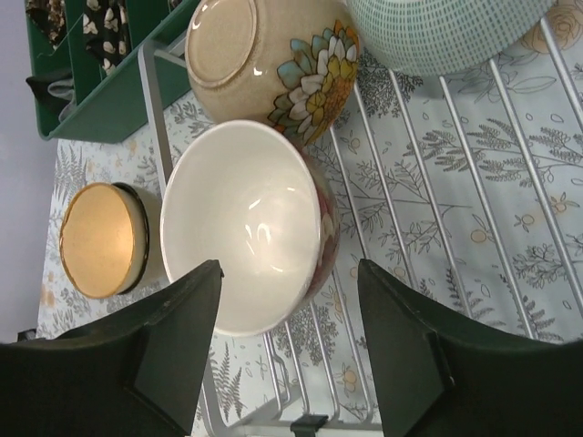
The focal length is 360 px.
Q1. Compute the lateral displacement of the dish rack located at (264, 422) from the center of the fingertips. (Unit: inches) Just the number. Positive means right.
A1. -0.7

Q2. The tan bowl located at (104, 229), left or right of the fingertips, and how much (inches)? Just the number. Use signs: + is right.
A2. -6.9

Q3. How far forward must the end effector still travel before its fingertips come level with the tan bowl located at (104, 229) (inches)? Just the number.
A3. 5.1

